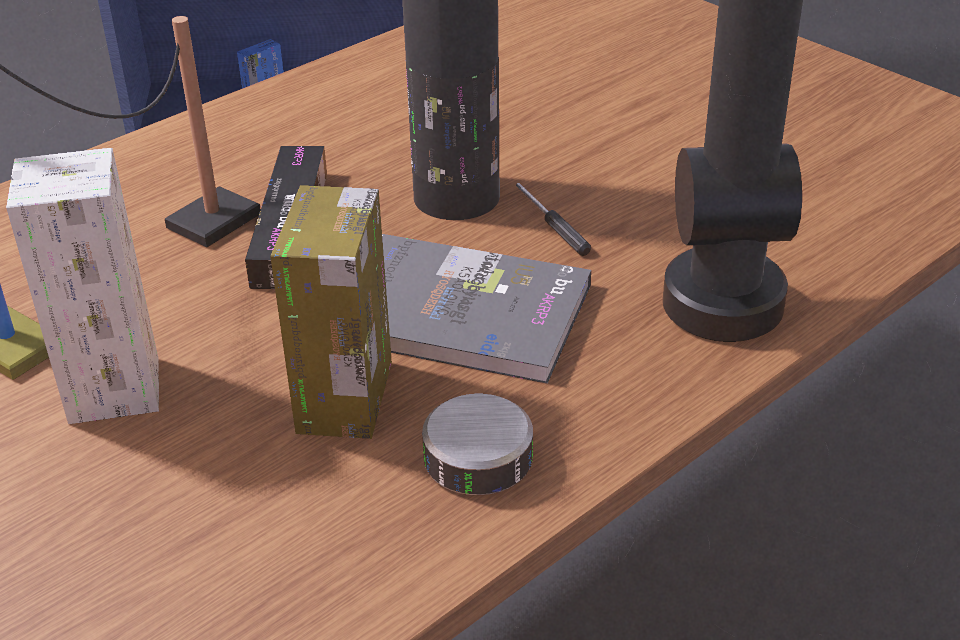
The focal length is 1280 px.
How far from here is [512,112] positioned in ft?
4.750

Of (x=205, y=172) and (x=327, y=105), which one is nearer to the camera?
(x=205, y=172)

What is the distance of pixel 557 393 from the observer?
1065 mm

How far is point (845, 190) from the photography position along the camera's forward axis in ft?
4.285

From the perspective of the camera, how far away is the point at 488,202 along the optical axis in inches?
50.33

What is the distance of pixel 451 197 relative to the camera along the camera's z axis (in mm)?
1258

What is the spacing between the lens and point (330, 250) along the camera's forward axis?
927 millimetres

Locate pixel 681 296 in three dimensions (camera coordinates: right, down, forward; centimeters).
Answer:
(17.4, -2.0, 111.2)

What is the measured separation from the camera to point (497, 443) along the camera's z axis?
96.7cm

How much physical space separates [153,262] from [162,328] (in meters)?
0.107

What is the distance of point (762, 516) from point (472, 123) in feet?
3.258

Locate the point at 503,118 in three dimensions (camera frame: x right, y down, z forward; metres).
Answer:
(0.026, -0.225, 1.437)

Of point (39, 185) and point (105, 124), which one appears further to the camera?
point (105, 124)

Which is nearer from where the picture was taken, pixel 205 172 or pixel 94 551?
pixel 94 551

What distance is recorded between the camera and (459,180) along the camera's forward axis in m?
1.246

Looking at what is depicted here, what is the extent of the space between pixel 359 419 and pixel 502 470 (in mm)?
129

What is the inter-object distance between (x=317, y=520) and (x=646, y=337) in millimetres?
341
